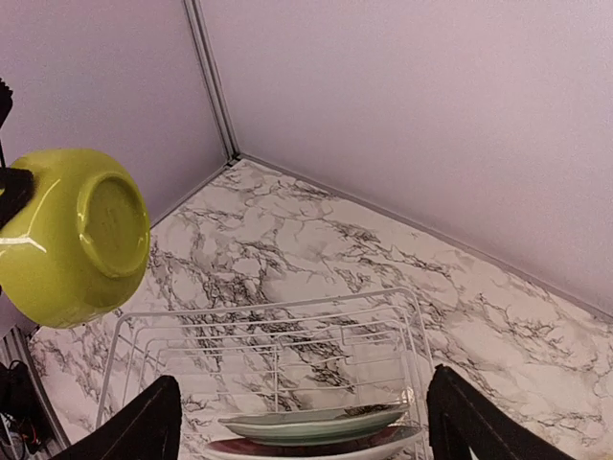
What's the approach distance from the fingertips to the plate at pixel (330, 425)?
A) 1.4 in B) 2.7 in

B)

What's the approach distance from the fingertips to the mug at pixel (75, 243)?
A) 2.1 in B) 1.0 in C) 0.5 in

A)

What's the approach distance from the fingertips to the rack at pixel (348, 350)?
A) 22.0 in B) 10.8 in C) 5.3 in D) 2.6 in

B)

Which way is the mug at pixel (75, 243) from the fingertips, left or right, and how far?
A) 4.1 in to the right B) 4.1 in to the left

B)

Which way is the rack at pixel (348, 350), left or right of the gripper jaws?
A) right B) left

A)

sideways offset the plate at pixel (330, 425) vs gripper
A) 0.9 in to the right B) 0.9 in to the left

A)

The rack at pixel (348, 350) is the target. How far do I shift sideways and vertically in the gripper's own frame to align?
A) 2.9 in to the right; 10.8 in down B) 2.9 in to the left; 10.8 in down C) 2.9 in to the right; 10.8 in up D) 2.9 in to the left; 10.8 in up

A)

